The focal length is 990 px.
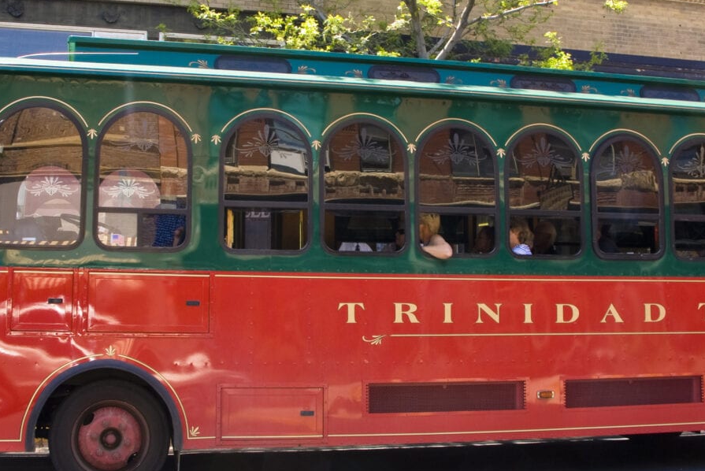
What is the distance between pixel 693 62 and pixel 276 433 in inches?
474

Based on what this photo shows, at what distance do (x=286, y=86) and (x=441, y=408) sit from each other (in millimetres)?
2733

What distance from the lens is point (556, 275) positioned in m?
7.95

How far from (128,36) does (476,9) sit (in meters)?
5.36

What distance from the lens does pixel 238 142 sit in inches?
291

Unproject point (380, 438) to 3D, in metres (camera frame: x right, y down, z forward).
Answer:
(0.22, 1.51, 7.50)

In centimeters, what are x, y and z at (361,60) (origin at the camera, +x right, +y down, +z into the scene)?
(8, -142, 794)

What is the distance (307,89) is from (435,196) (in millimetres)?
1296

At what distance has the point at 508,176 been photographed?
7905 millimetres

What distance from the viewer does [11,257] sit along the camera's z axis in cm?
698

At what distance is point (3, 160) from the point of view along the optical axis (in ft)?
23.2

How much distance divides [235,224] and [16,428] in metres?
2.03

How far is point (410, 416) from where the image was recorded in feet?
24.8

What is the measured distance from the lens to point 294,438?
288 inches

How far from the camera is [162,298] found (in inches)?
282

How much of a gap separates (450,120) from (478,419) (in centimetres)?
235

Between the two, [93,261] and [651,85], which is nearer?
[93,261]

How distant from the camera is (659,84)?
8698mm

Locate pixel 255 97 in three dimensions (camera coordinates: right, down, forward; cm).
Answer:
(-73, -105, 746)
